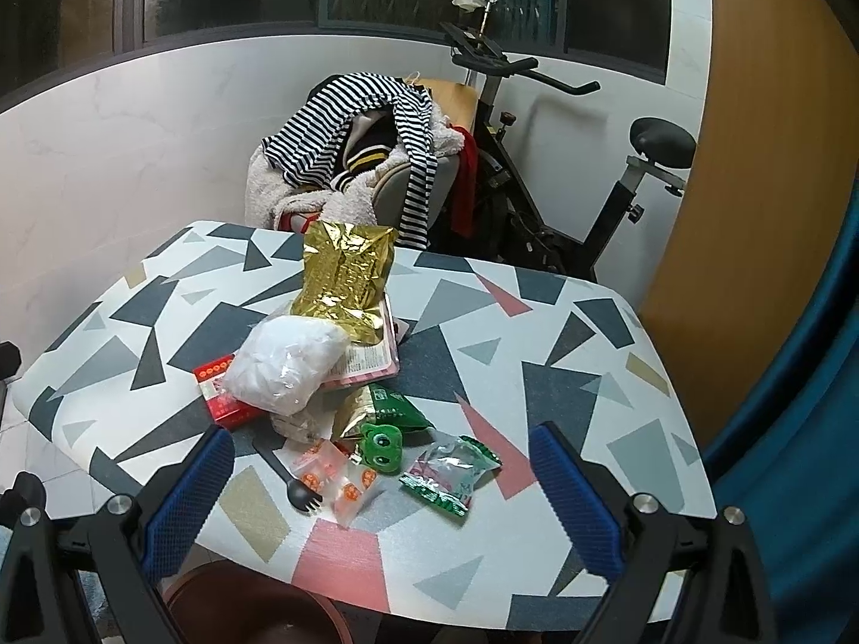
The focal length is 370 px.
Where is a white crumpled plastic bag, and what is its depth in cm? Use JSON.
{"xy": [283, 364], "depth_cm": 31.7}
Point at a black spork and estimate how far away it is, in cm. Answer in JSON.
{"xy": [288, 478], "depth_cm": 31.8}
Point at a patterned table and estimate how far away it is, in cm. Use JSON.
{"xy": [562, 373], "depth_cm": 43.5}
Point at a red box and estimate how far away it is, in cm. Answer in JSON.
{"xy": [220, 394], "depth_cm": 36.5}
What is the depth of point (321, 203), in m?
0.945
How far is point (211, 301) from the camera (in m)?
0.540
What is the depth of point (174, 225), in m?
1.109
